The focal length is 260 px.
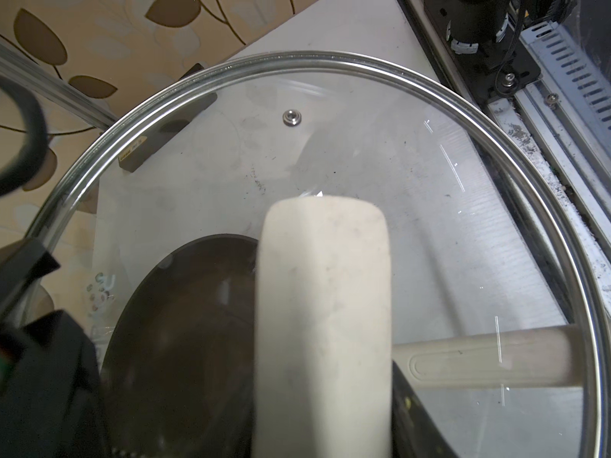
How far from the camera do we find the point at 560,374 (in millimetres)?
134

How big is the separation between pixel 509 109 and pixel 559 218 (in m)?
0.225

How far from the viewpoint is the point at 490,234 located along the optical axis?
270mm

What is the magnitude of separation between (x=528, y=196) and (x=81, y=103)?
855mm

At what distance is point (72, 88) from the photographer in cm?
61.7

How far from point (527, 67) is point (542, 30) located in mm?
60

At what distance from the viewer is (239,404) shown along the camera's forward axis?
0.075 meters

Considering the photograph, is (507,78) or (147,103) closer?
(147,103)

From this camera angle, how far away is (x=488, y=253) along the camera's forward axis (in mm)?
266

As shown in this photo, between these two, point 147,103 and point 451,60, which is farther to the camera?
point 451,60

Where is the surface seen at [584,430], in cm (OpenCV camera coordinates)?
(15.2, 10.3, 12.8)

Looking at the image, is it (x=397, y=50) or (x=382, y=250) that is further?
(x=397, y=50)

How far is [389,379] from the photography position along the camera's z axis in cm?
8.3

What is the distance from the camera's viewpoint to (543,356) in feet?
0.458

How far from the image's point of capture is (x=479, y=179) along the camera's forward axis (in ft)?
0.942

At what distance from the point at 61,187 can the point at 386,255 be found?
0.201 meters

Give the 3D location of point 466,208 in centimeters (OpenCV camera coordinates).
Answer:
(19.0, -2.2, 28.6)
